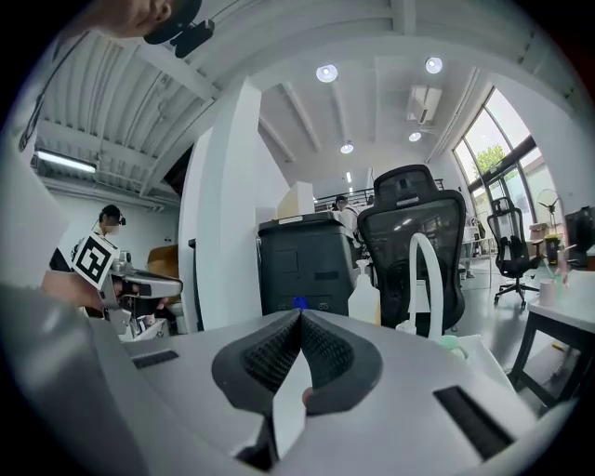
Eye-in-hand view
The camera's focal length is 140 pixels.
| distant one of the spot at pixel (339, 275), the spot at pixel (202, 323) | The spot at pixel (202, 323) |
| camera range to the spot at pixel (338, 183) | 5.87 meters |
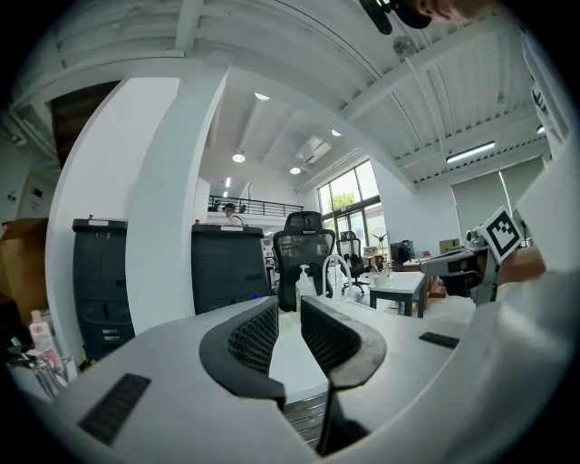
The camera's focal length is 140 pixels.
| distant one of the spot at pixel (371, 149), the spot at pixel (178, 176) | The spot at pixel (371, 149) |
| camera range to the spot at pixel (306, 208) | 7.25 meters |
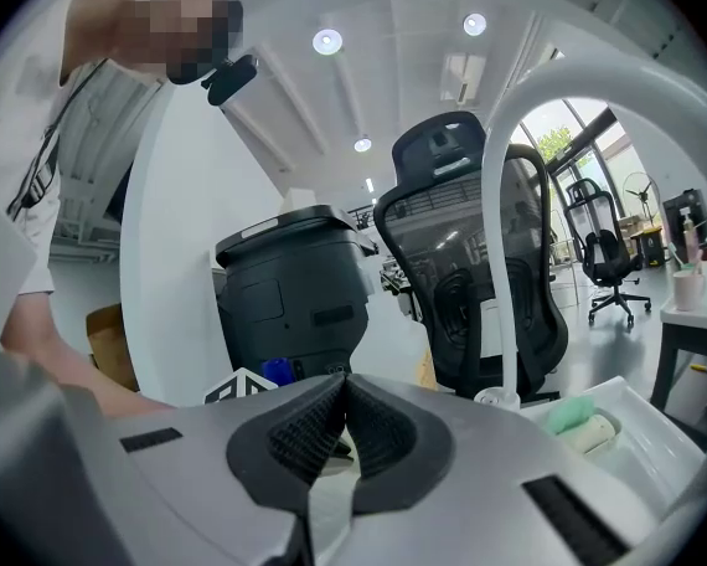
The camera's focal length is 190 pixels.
| distant one of the spot at pixel (340, 117), the spot at pixel (422, 377) | The spot at pixel (340, 117) |
| camera range to the spot at pixel (266, 128) | 3.88 meters |
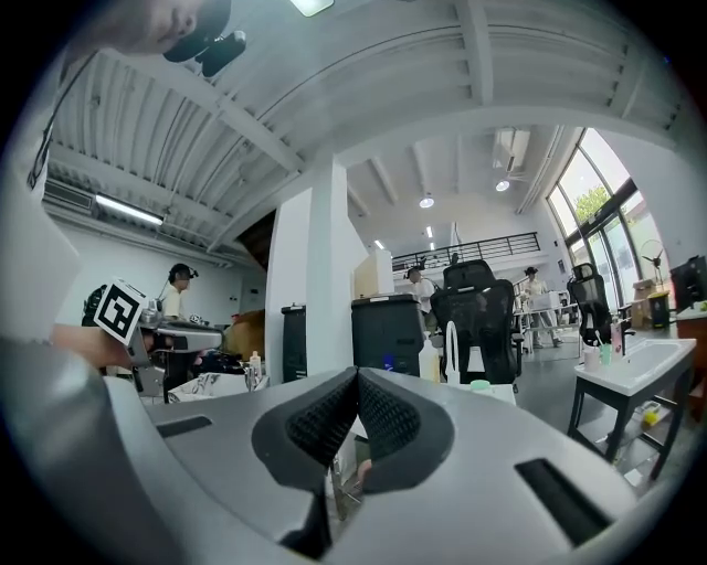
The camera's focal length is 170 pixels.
| distant one of the spot at pixel (276, 189), the spot at pixel (325, 237) | The spot at pixel (276, 189) |
| camera range to the spot at pixel (376, 193) | 5.77 meters |
